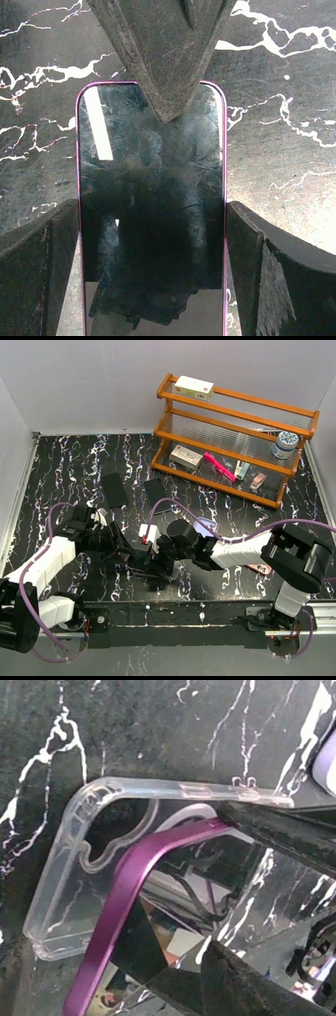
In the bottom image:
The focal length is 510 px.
Nearer to camera: the spot at (266, 696), or the spot at (216, 814)?
Answer: The spot at (216, 814)
Camera distance of the spot at (143, 916)?
Answer: Around 17.0 cm
Of the spot at (134, 725) and the spot at (242, 775), which sits deeper in the scene?
Answer: The spot at (242, 775)
Depth to the spot at (313, 835), please.
Answer: Around 17.2 cm
